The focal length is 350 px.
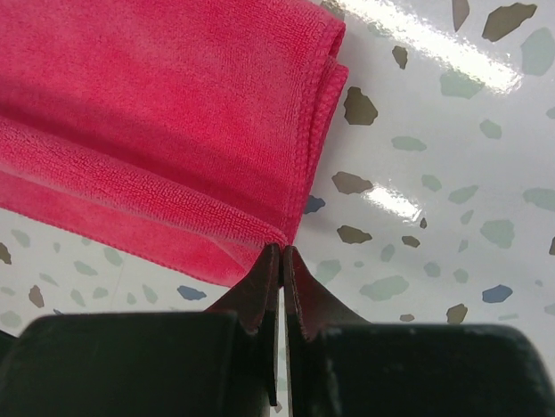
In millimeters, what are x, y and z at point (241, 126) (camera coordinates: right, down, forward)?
(-17, -39, 170)

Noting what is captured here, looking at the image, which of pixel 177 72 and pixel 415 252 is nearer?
pixel 177 72

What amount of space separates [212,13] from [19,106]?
0.117 meters

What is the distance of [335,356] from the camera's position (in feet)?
0.102

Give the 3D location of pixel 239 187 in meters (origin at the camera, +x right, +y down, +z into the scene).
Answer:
(-0.019, -0.010, 0.176)

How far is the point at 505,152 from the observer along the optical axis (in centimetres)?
16.5

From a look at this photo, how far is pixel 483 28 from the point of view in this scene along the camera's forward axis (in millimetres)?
147

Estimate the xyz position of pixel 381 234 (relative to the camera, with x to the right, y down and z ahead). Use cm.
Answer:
(5.8, 1.5, 19.3)

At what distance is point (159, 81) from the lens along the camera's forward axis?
0.172 metres

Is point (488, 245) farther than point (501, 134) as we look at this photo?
Yes

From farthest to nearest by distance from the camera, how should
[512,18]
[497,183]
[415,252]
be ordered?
[415,252] > [497,183] > [512,18]

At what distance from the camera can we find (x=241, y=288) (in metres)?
0.096

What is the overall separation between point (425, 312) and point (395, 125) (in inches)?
4.55

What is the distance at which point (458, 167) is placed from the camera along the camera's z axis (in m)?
0.172

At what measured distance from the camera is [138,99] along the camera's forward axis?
177 mm

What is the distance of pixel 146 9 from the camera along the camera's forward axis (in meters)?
0.161

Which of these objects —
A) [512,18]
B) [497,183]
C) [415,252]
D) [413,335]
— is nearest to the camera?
[413,335]

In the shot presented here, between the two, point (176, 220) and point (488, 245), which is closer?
point (176, 220)

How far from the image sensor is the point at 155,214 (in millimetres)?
150

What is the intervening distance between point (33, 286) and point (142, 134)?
163 mm

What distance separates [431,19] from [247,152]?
10.1cm

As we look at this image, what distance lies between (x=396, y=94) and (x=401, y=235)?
7.5 cm
